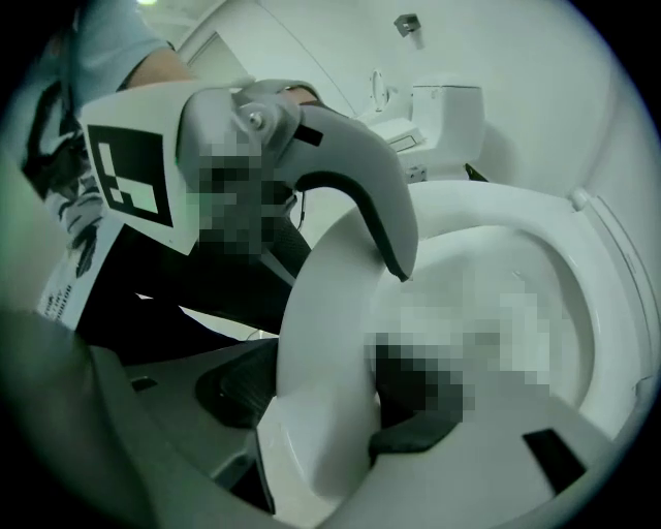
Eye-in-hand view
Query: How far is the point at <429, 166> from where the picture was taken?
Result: 542 mm
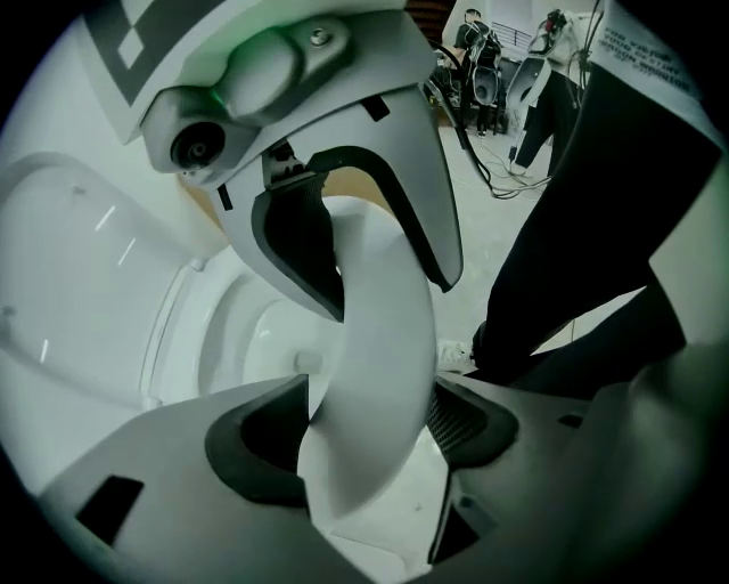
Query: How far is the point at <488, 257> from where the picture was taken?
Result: 737 mm
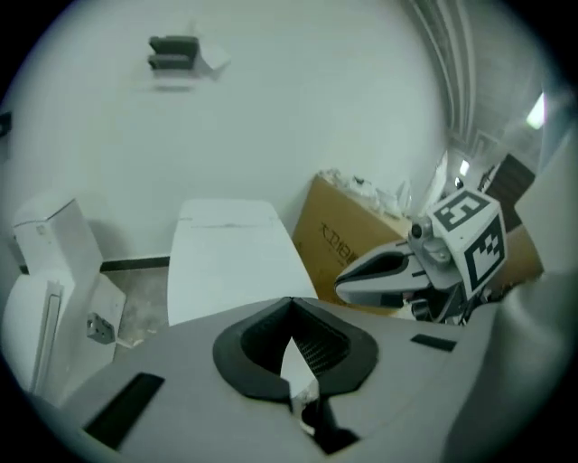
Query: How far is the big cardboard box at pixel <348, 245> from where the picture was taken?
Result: 659 mm
